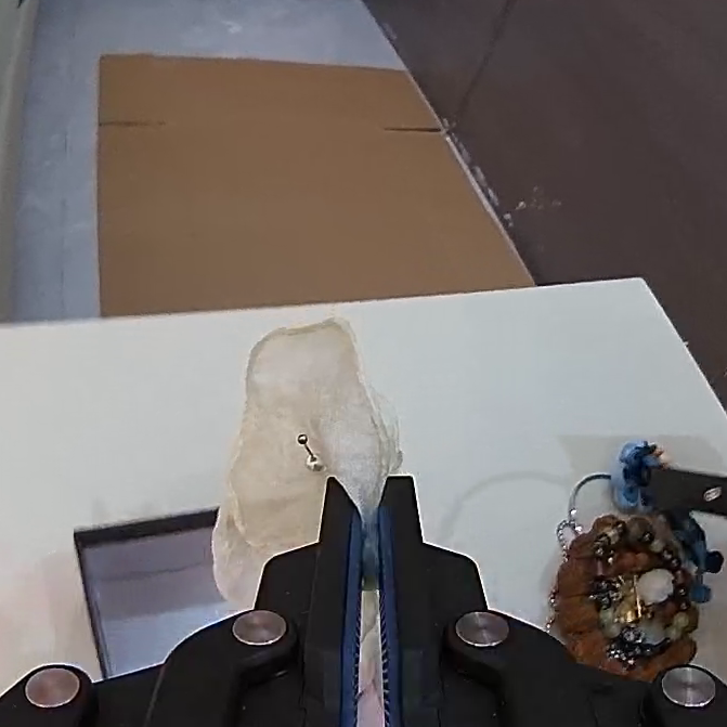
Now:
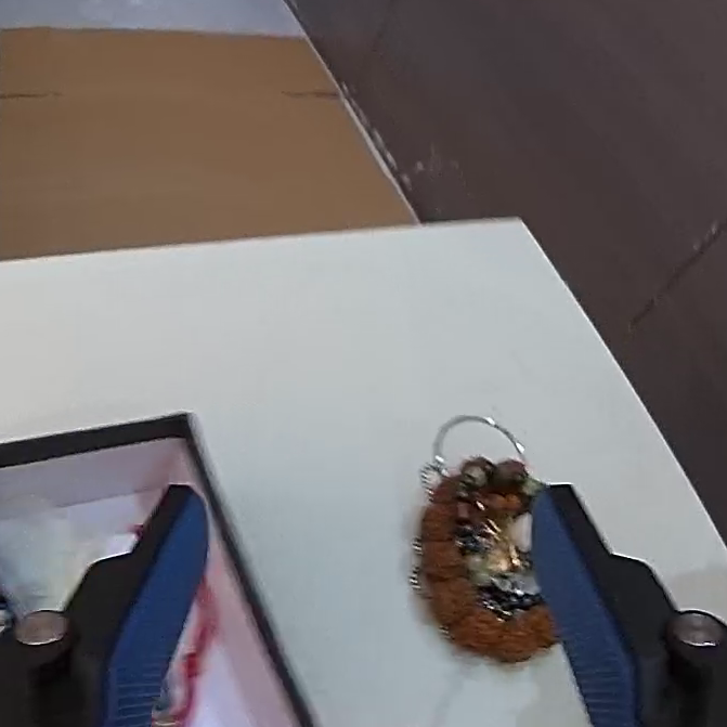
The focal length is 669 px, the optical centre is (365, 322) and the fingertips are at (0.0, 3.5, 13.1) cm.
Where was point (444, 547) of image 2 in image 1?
[580, 602]
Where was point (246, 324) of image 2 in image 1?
[381, 384]
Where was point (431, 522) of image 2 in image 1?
[567, 578]
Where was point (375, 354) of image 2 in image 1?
[507, 414]
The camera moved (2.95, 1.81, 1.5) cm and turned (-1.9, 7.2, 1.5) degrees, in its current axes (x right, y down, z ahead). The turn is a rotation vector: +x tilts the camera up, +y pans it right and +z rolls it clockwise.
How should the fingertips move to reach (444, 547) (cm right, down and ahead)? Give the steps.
Same point in image 1: (580, 602)
Lens distortion: too large to triangulate
Depth by eye ≈ 26.2 cm
Right of the camera ≈ 3.3 cm
Down from the camera ≈ 9.2 cm
Offset = (right, down, depth) - fingertips = (3.3, 9.2, 26.2) - (0.0, 3.5, 13.1) = (3.3, 5.7, 13.1) cm
Between the fingers? no
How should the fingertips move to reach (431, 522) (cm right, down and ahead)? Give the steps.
Same point in image 1: (567, 578)
Lens distortion: too large to triangulate
Depth by eye ≈ 27.0 cm
Right of the camera ≈ 2.8 cm
Down from the camera ≈ 8.4 cm
Offset = (right, down, depth) - fingertips = (2.8, 8.4, 27.0) - (0.0, 3.5, 13.1) = (2.8, 4.9, 13.9) cm
Between the fingers? no
